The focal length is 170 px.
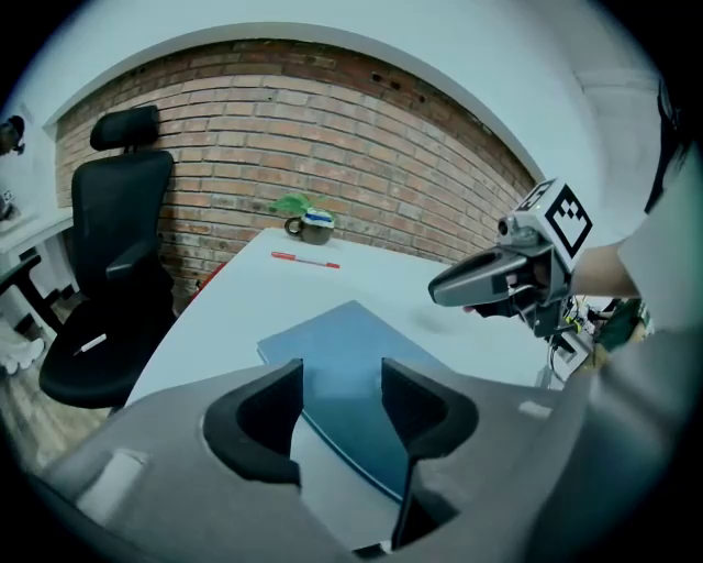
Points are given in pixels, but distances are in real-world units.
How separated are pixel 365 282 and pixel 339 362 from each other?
19.1 cm

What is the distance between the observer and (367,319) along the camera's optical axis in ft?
0.727

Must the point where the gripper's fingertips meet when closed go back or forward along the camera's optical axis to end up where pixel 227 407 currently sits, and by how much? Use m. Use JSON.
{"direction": "back", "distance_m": 0.070}

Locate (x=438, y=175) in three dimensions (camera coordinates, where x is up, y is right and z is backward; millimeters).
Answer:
(442, 387, -587)

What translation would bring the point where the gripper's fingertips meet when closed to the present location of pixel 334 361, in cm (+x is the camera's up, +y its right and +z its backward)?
(-2.7, -2.1, -4.2)

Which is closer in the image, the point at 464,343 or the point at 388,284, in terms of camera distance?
the point at 464,343

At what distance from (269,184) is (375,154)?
0.400 metres

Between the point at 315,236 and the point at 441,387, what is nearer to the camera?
the point at 441,387

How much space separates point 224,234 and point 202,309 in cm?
57.2

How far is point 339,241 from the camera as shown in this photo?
1.746ft

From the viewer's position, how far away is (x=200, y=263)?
603 mm

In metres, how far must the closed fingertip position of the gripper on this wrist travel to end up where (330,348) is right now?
0.063

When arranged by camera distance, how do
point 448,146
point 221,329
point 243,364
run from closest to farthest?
point 243,364, point 221,329, point 448,146

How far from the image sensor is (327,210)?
0.603 metres

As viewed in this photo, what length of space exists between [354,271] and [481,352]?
28.4cm

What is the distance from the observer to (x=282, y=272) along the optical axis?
0.277 m

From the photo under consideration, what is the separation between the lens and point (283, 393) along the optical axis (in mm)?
71

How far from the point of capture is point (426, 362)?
0.571 feet

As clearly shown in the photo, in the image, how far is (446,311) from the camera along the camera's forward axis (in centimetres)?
30.4

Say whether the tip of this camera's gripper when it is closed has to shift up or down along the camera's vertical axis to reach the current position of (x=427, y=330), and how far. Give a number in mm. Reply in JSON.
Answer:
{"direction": "down", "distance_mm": 26}

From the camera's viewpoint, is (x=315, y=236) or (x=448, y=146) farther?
(x=448, y=146)

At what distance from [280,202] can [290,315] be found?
0.286m

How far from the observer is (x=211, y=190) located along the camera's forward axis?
0.480 metres

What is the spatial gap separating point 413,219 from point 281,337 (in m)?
0.700

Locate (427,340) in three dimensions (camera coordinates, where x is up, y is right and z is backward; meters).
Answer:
(-0.087, 0.114, -0.215)

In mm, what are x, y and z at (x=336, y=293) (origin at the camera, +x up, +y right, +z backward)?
(-22, -18, -265)

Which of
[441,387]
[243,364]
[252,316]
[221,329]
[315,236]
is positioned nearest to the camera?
[441,387]
